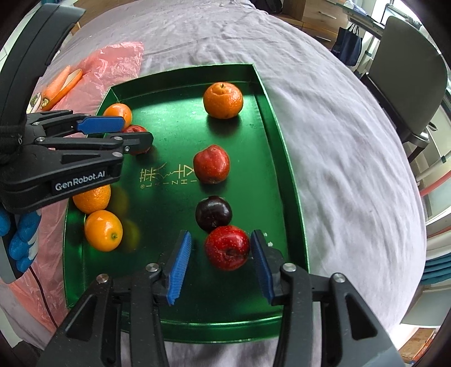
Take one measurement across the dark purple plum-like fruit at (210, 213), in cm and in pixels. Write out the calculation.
Real size ≈ 2.9 cm
Edge pixels: (196, 220), (229, 205)
Size in the image = sqrt((229 - 196)^2 + (220 - 205)^2) = 36 px
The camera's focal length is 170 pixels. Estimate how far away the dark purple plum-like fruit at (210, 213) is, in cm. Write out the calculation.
Depth = focal length * real size / size in the image = 170 * 2.9 / 36 = 13.7 cm
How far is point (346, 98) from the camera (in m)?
0.199
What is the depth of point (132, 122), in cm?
19.7
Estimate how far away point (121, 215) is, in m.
0.151
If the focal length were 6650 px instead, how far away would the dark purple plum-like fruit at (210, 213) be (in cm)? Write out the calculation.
Depth = focal length * real size / size in the image = 6650 * 2.9 / 36 = 535.7 cm
